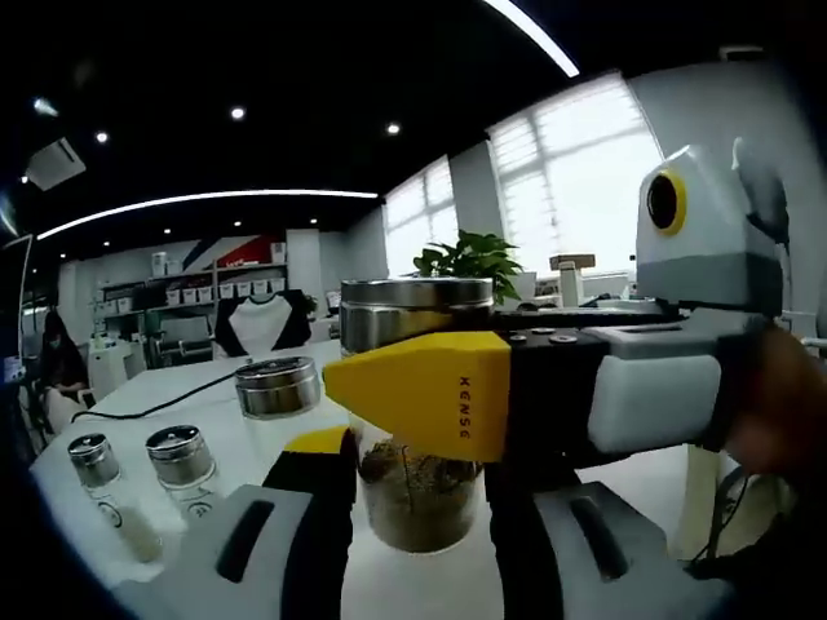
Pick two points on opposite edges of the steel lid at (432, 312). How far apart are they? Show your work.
Real span ≈ 4.5 cm
Opposite edges: (340, 317), (491, 309)
Apparent span = sqrt((491 - 340)^2 + (317 - 309)^2) = 151 px
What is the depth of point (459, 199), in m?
2.967
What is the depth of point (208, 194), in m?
2.485
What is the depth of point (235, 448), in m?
0.235
